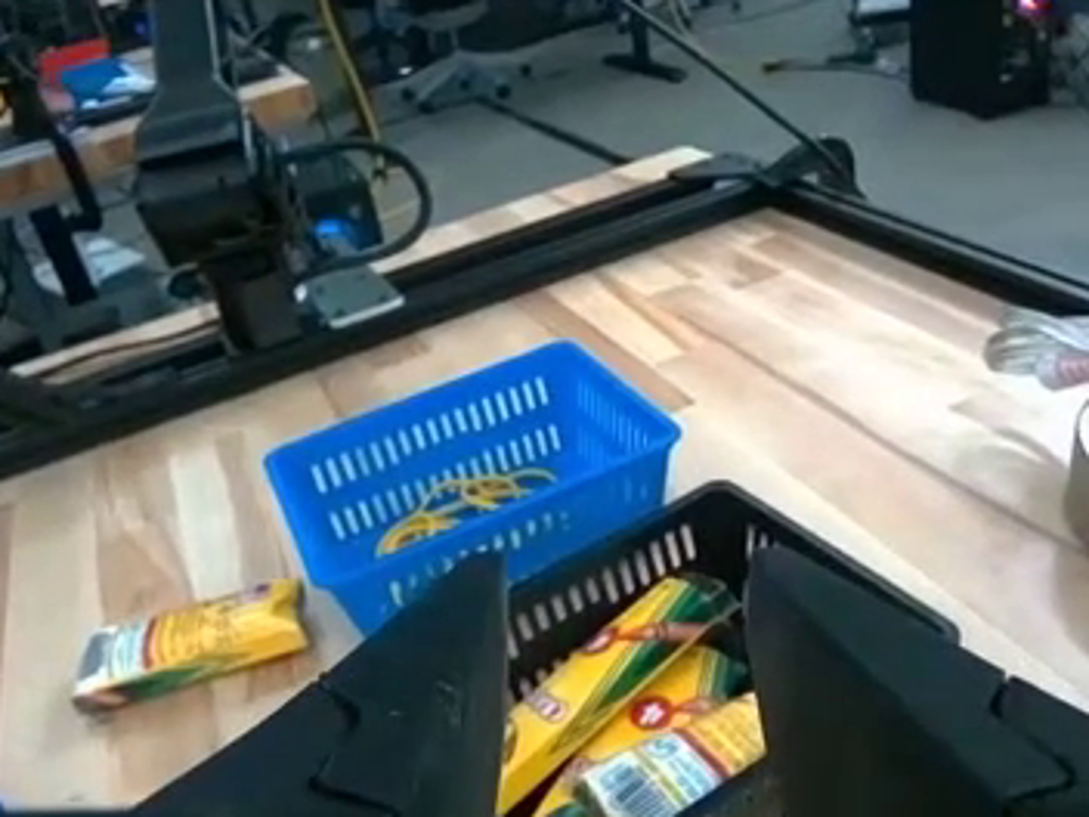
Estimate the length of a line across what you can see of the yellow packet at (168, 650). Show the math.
True size ~ 9.0 cm
Opposite edges: (77, 677), (297, 612)
Size in pixels = sqrt((297 - 77)**2 + (677 - 612)**2) = 229 px
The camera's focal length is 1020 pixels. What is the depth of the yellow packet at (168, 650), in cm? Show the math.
Depth = focal length * true size / size in pixels = 1020 * 9.0 / 229 = 40.1 cm
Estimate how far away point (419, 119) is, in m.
4.163
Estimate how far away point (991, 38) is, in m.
3.104
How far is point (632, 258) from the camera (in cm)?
70.5
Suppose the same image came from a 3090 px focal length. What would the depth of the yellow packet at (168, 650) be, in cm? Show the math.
Depth = focal length * true size / size in pixels = 3090 * 9.0 / 229 = 121.4 cm
